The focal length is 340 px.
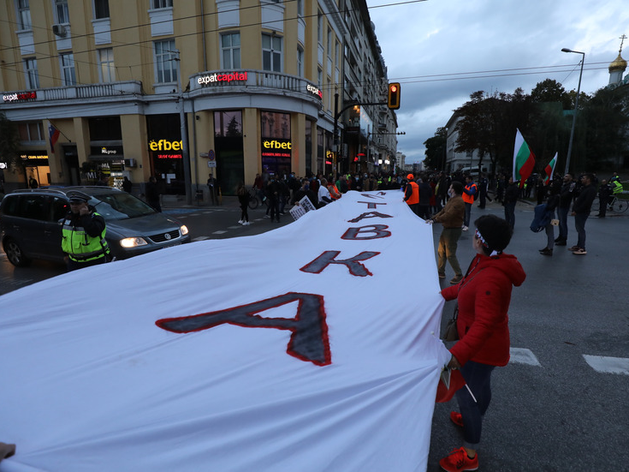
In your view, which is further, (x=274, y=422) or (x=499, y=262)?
(x=499, y=262)

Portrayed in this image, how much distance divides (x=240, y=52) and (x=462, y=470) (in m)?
23.3

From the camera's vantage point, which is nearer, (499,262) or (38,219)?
(499,262)

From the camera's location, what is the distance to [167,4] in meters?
22.2

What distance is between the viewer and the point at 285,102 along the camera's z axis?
2182 cm

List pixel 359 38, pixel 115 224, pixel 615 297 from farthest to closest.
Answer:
pixel 359 38, pixel 115 224, pixel 615 297

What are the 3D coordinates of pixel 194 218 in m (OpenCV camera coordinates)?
(-5.35, -0.77, 15.58)

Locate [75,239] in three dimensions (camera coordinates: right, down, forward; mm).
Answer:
(-3160, 44, 4667)

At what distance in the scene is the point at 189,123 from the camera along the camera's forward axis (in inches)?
904

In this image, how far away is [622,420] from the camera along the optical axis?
283 centimetres

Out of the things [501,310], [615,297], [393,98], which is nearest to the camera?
[501,310]

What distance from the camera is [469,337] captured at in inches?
85.1

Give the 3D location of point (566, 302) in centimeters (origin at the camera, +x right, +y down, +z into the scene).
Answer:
(409, 108, 544)

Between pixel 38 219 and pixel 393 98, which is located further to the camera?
pixel 393 98

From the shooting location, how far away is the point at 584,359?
3789 mm

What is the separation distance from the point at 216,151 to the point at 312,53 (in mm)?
9560

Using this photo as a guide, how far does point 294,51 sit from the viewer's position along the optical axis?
71.4 feet

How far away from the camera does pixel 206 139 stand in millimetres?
22629

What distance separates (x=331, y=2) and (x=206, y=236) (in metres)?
24.5

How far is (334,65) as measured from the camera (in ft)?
98.8

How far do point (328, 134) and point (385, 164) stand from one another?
45775mm

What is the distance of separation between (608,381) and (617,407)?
47cm

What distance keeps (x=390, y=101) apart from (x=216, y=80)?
11780mm
